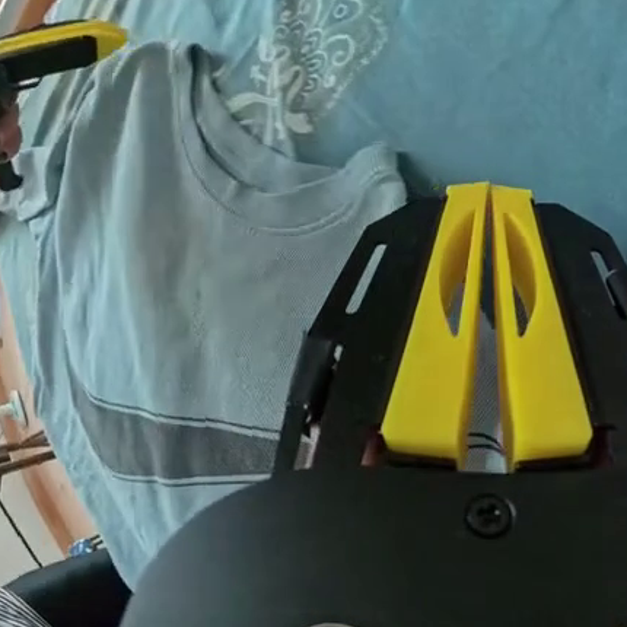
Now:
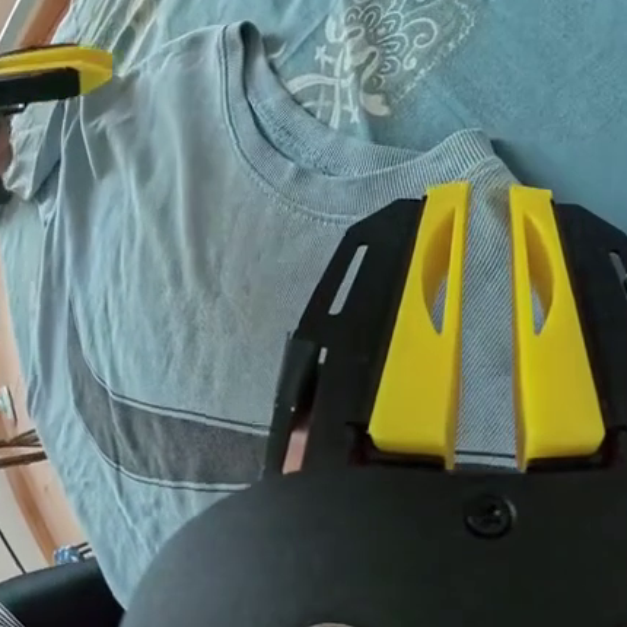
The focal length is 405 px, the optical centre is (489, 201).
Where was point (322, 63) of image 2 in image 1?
[257, 81]
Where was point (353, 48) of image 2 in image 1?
[280, 68]
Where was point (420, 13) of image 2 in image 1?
[339, 30]
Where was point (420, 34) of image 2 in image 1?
[338, 51]
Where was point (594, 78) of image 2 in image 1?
[495, 89]
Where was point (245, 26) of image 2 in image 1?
[192, 47]
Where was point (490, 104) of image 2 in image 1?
[398, 119]
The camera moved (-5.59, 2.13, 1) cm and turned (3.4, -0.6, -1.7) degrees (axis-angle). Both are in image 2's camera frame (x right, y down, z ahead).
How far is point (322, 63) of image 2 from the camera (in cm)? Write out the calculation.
In image 1: (257, 81)
Lens distortion: too large to triangulate
Depth ~ 29.0 cm
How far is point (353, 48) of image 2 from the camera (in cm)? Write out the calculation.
In image 1: (280, 68)
Lens distortion: too large to triangulate
Depth ~ 27.4 cm
